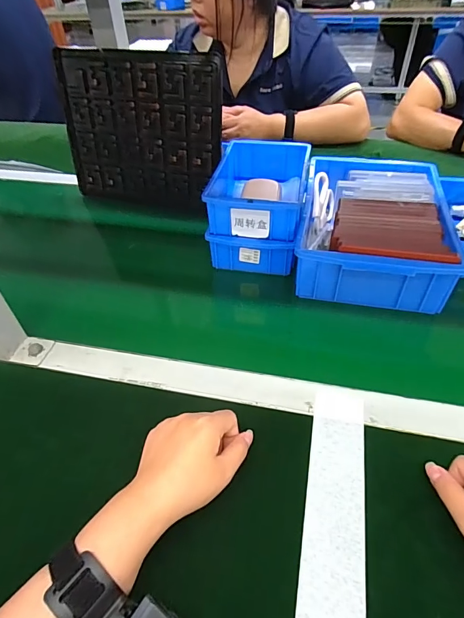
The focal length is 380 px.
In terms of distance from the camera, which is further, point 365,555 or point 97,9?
point 97,9

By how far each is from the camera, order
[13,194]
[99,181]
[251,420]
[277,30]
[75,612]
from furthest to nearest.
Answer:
1. [13,194]
2. [277,30]
3. [99,181]
4. [251,420]
5. [75,612]

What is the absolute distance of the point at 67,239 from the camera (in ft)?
6.283

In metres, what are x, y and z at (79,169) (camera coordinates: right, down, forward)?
(-0.302, -0.275, 0.751)

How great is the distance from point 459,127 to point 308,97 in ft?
1.106

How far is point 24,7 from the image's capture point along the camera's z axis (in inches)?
44.29

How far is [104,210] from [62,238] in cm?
124.4

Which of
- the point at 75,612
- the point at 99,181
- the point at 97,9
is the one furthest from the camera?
the point at 99,181

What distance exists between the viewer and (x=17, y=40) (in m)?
1.132

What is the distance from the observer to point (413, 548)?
0.309 metres

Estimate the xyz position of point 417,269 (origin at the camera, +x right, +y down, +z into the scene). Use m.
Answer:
(0.226, -0.048, 0.461)

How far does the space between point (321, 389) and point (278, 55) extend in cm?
83.1

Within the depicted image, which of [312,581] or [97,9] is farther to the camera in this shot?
[97,9]

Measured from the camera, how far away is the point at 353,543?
0.317 metres

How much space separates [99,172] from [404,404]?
0.667 metres

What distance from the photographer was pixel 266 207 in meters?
0.502

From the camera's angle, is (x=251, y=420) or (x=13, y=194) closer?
(x=251, y=420)

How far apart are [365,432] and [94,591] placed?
0.270m

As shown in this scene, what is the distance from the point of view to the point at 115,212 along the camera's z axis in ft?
2.631

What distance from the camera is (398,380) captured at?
55.1 cm

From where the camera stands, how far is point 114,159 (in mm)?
713

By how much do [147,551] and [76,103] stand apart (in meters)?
0.707

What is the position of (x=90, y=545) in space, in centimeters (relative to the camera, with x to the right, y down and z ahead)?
(-10.1, 16.9, 27.2)
